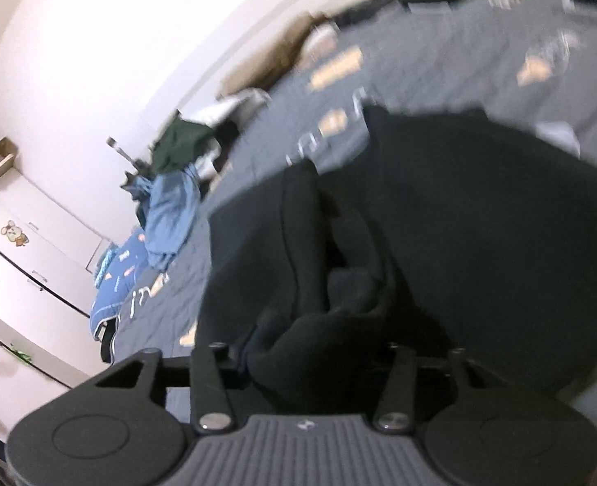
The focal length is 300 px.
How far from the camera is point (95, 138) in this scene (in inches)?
67.96

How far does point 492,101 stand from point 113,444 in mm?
370

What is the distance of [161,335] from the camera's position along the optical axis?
49.1cm

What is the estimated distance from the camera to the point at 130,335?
0.643 m

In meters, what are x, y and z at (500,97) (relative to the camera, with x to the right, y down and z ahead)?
(0.210, -0.157, 0.241)

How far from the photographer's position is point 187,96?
159.6 cm

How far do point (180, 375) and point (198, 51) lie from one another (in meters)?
1.842

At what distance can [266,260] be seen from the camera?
195 millimetres

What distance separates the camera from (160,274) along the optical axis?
0.719 meters

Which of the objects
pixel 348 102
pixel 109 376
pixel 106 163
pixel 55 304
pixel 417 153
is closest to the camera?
pixel 109 376

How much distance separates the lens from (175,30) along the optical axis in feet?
4.441

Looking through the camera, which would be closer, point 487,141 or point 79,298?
point 487,141

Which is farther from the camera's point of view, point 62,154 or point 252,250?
point 62,154

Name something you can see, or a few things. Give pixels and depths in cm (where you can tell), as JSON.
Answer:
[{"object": "bed", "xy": [432, 65], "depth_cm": 38.2}, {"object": "black garment", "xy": [473, 229]}]

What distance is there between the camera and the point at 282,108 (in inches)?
34.21

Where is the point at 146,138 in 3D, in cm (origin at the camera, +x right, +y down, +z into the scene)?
(-102.1, -70.9, 178.6)

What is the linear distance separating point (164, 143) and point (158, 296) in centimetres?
68.7

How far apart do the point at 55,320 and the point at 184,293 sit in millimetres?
1761
